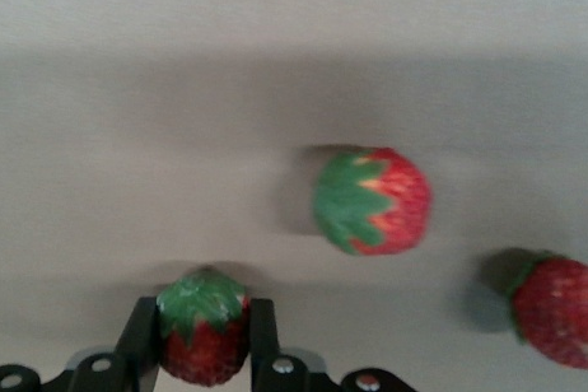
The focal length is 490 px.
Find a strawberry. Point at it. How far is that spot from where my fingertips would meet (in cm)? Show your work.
Where the fingertips would meet: at (207, 328), depth ≈ 16.4 cm
Strawberry: at (204, 307), depth ≈ 14.1 cm
Forward = object depth - fingertip depth = 14.1 - 16.4 = -2.3 cm
Right of the fingertips ≈ 0.1 cm
Down from the fingertips ≈ -1.5 cm
Distance = sqrt(forward^2 + right^2 + down^2) = sqrt((-2.3)^2 + 0.1^2 + (-1.5)^2) = 2.7 cm
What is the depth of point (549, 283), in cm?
13.9
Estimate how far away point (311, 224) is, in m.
0.15
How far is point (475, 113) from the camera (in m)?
0.14
